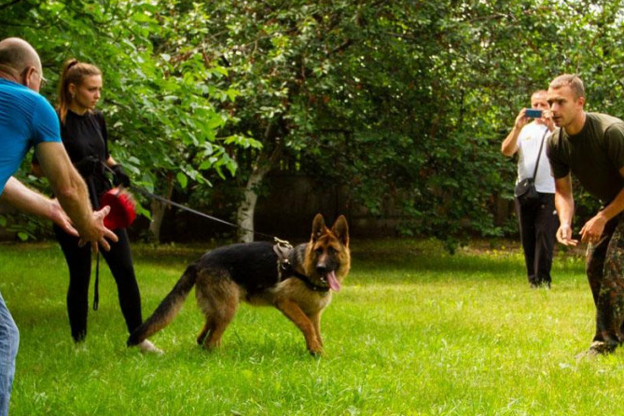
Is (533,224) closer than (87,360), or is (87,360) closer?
(87,360)

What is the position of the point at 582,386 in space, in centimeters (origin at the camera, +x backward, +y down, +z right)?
(-539, 112, 169)

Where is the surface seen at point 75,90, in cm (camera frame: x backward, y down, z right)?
(-627, -88, -176)

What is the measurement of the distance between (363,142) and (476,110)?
2.39m

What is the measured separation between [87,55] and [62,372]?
9.76ft

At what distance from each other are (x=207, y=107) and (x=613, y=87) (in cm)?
883

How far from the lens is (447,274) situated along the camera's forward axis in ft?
45.8

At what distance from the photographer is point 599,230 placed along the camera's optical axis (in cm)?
635

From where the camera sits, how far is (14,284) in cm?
1104

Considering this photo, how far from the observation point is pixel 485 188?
15365 mm

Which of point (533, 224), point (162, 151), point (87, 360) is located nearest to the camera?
point (87, 360)

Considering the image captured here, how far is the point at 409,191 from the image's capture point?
1575cm

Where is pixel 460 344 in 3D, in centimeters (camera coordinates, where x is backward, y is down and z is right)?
(-693, 111, 120)

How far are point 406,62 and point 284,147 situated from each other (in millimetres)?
2605

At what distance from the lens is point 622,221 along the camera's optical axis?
21.1ft

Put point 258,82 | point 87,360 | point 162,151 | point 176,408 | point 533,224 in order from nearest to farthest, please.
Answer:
point 176,408 → point 87,360 → point 162,151 → point 533,224 → point 258,82

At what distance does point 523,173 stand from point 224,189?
23.3ft

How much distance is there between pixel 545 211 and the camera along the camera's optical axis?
1080cm

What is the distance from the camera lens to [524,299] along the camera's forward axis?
394 inches

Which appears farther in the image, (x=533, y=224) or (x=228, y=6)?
(x=228, y=6)

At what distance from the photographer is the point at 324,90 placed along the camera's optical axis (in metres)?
14.4

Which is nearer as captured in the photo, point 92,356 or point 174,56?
point 92,356

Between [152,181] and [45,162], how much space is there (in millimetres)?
4378
